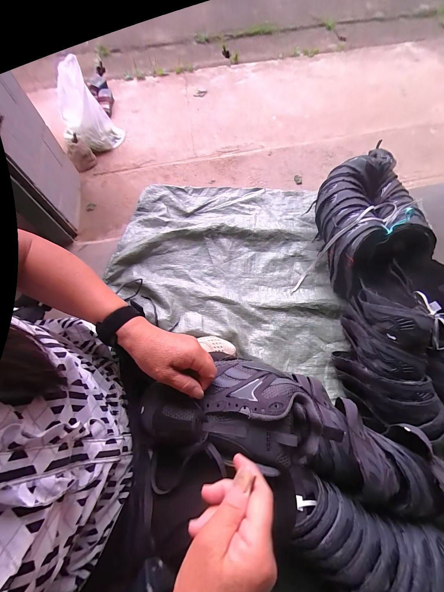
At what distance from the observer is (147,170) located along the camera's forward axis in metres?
1.024

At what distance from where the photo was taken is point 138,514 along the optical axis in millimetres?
298

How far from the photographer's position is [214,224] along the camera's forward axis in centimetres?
89.1

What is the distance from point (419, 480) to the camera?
0.511 m

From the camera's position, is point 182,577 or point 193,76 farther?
point 193,76

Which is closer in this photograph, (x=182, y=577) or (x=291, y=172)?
(x=182, y=577)

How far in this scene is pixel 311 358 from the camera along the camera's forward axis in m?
0.755

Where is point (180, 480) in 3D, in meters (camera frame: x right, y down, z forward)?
(-0.055, 0.245, 0.317)

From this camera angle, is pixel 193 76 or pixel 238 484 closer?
pixel 238 484

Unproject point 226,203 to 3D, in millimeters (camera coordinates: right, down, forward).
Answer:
(17, -373, 969)

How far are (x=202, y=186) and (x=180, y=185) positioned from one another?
3.61 inches

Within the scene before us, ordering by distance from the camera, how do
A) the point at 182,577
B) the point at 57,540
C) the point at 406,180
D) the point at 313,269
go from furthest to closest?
the point at 406,180
the point at 313,269
the point at 57,540
the point at 182,577

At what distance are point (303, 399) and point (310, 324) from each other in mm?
500

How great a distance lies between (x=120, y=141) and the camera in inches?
43.02

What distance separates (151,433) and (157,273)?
617 mm

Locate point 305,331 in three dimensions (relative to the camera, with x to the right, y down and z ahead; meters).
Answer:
(0.274, 0.116, 0.782)

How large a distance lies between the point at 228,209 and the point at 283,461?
0.862m

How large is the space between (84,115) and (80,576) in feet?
4.389

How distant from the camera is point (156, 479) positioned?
0.322m

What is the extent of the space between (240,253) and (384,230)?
452mm

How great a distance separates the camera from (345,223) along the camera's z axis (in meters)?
0.715

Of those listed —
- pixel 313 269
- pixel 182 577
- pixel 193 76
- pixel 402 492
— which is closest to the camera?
pixel 182 577

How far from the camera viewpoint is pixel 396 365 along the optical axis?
583 millimetres
